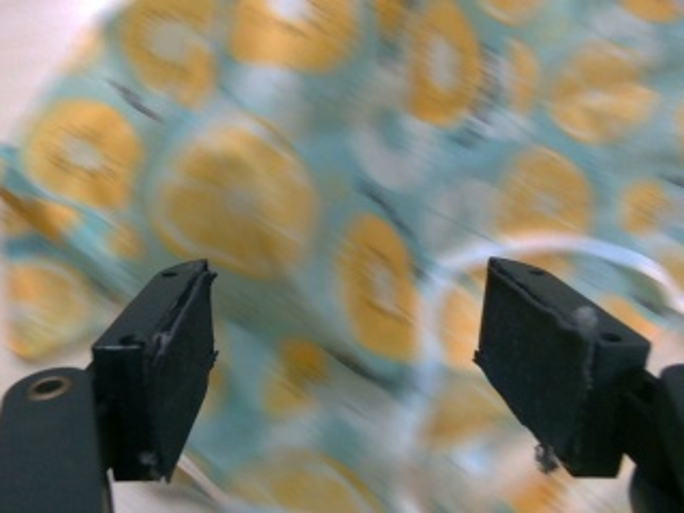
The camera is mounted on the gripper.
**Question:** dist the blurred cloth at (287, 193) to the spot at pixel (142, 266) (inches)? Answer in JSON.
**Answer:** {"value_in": 2.7}

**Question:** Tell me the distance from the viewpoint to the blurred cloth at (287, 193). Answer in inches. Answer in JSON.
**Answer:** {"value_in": 6.2}

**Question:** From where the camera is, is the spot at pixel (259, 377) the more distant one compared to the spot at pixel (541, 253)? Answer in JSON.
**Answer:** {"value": false}

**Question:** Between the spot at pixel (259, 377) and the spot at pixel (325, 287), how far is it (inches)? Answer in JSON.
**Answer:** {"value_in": 1.7}

